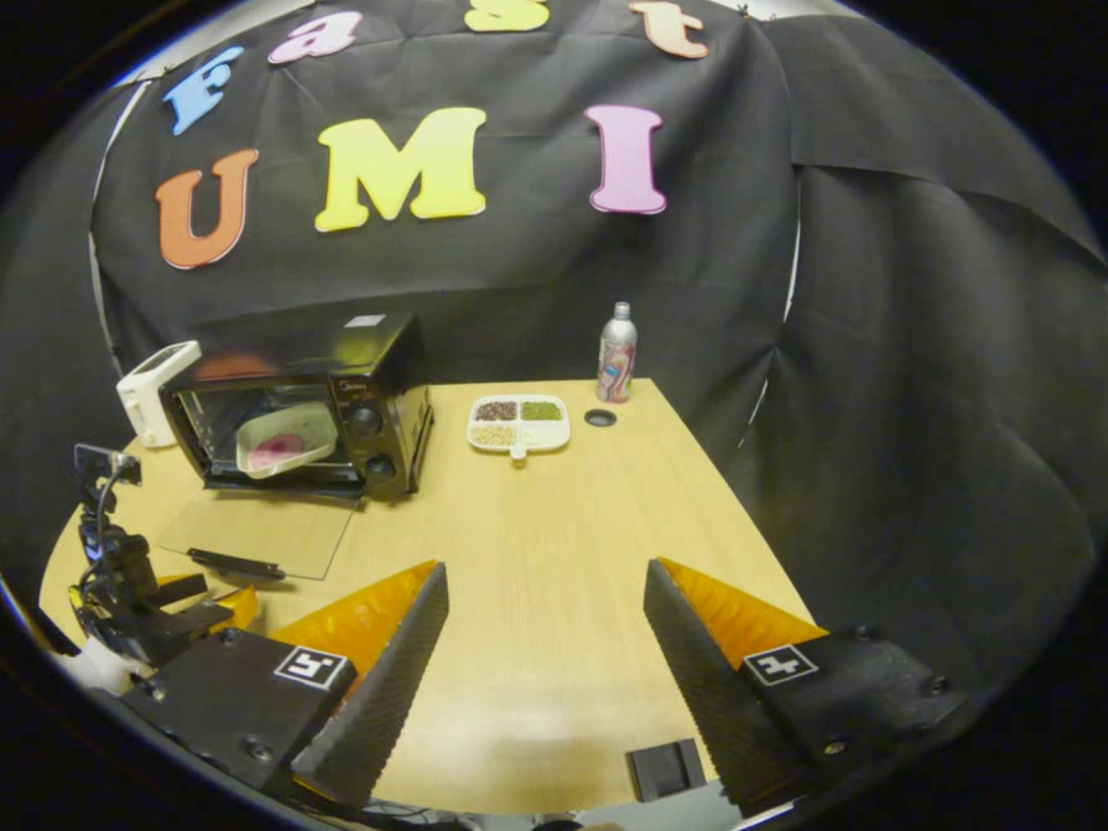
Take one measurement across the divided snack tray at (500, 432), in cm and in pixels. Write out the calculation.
Real span ≈ 15.7 cm
Edge pixels: (467, 427), (568, 427)
Span in pixels = 568 - 467 = 101 px
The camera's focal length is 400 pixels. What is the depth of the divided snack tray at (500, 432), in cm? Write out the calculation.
Depth = focal length * real span / span in pixels = 400 * 15.7 / 101 = 62.2 cm
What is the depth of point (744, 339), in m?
0.833
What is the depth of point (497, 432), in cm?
59.2
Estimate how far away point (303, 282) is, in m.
0.662
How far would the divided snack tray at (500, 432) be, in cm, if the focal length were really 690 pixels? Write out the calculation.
Depth = focal length * real span / span in pixels = 690 * 15.7 / 101 = 107.3 cm
